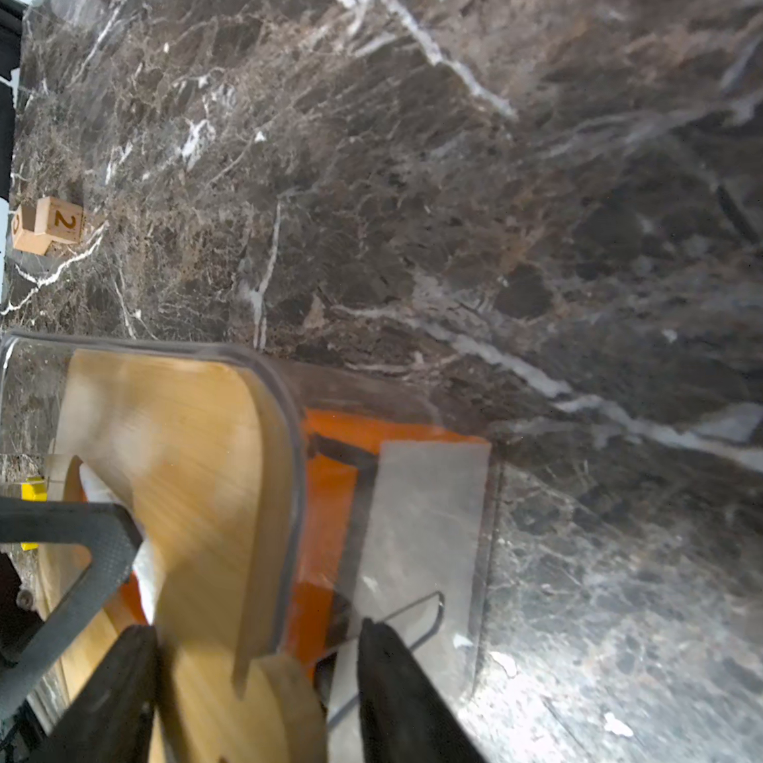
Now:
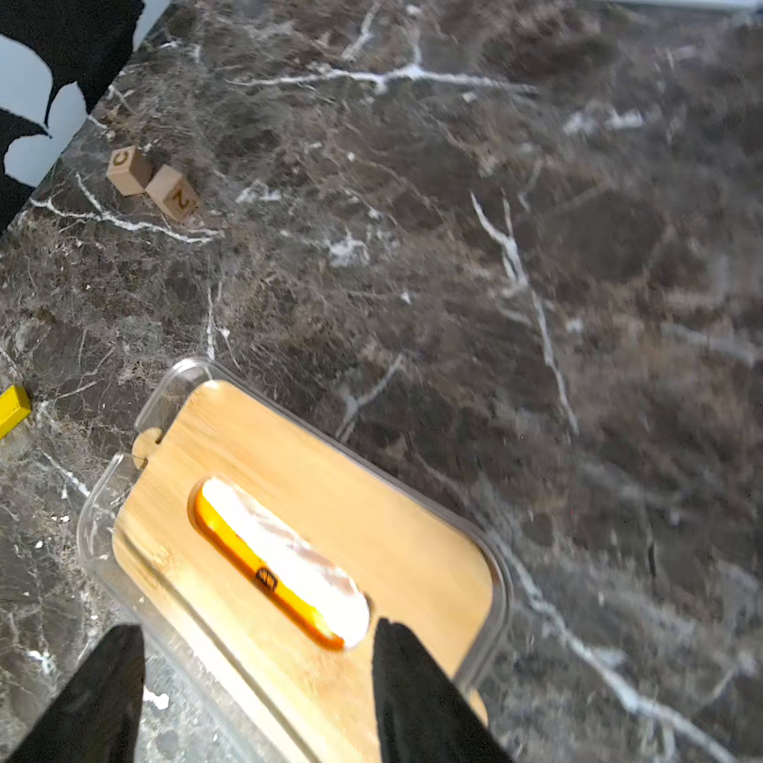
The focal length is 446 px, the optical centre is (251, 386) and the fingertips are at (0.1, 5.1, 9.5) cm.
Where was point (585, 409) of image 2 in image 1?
[513, 76]
